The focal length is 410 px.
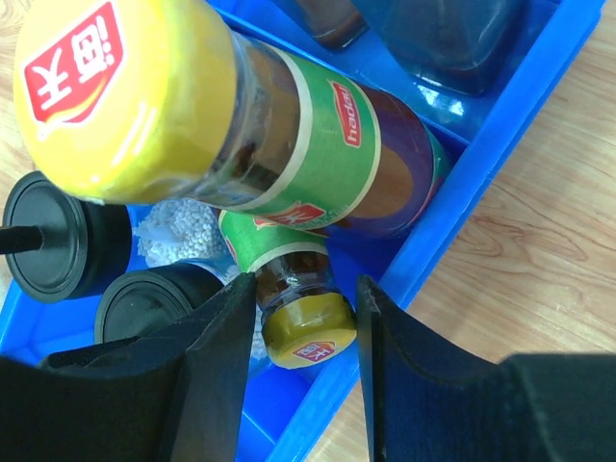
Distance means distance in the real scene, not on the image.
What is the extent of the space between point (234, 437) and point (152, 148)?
3.14 inches

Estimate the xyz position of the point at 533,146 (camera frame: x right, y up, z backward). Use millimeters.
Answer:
(113, 42, -202)

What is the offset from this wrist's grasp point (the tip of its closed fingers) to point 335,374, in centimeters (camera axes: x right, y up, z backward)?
(1.2, -3.8, -1.4)

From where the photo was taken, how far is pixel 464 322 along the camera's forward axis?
0.219 meters

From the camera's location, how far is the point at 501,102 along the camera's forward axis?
0.136 m

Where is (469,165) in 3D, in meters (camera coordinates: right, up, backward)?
(0.056, 0.023, -0.141)

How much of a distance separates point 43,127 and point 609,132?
0.221 metres

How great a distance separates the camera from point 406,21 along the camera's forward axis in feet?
0.512

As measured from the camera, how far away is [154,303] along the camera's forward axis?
0.524 feet

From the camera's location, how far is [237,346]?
111 mm

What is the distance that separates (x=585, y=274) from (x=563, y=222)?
2.7 centimetres

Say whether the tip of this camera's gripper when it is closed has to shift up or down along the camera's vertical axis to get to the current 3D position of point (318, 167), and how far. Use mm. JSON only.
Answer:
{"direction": "up", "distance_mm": 35}

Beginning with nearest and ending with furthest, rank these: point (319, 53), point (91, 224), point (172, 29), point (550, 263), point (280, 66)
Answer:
point (172, 29) → point (280, 66) → point (91, 224) → point (550, 263) → point (319, 53)

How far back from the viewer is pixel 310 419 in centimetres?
16.8

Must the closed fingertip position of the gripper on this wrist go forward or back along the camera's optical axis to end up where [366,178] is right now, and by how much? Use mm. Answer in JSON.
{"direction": "back", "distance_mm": 31}

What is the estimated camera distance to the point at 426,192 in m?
0.146

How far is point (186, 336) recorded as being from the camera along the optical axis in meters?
0.089

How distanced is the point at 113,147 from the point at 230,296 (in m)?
0.059

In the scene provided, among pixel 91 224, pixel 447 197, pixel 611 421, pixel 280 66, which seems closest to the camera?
pixel 611 421

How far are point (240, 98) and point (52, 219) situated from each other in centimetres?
14.6

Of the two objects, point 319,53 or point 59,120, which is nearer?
point 59,120

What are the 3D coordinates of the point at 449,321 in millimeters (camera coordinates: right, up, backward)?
(77, -49, -223)

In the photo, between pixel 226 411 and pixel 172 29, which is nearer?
pixel 172 29

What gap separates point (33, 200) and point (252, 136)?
0.507 feet

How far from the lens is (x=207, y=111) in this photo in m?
0.073

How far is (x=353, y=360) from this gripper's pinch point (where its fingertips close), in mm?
39

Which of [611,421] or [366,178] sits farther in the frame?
[366,178]
